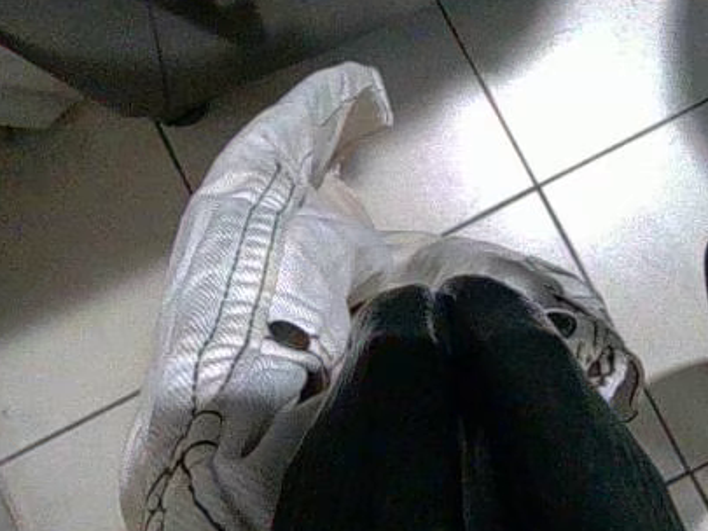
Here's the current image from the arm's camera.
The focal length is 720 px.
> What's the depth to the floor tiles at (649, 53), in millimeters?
roughly 613 mm
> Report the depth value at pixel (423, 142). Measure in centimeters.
roughly 62.9 cm
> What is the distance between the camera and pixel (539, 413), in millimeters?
roughly 64 mm
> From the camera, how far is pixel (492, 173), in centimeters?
roughly 62.7 cm
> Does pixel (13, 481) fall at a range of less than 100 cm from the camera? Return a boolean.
true
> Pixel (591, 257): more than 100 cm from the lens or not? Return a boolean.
false
